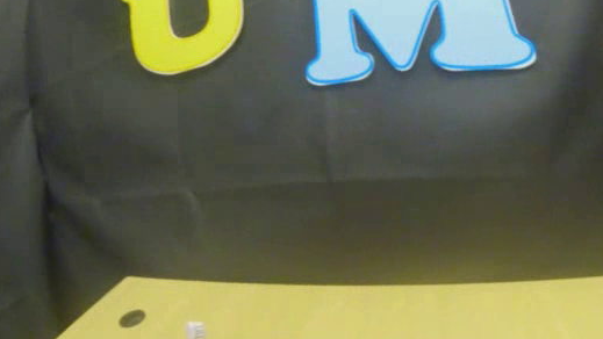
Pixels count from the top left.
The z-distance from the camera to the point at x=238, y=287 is 65.4cm.
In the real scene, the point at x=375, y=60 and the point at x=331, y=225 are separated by 34.1cm, point to point.
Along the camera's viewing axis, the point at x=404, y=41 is 54.3cm out.
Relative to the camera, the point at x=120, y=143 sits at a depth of 80.7cm.
